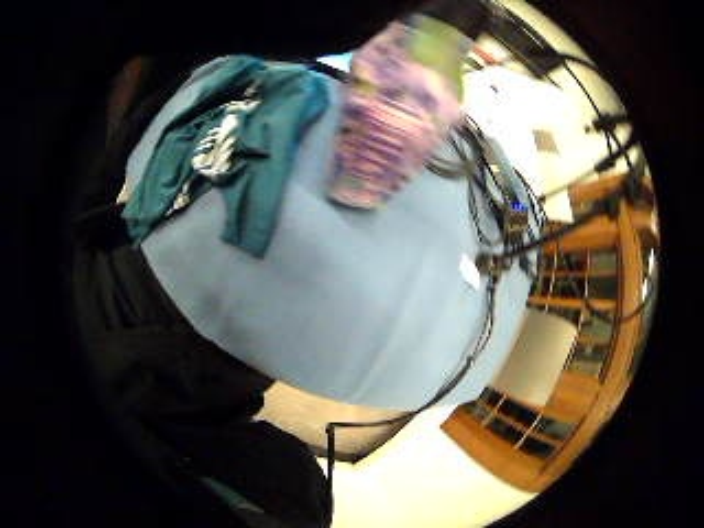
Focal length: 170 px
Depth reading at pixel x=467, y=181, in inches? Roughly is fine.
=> 8 in, roughly.
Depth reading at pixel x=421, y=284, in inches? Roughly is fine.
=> 7 in, roughly.
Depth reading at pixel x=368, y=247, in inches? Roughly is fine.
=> 7 in, roughly.
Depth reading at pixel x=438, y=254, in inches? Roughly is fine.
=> 7 in, roughly.
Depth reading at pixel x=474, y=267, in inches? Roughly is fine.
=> 8 in, roughly.
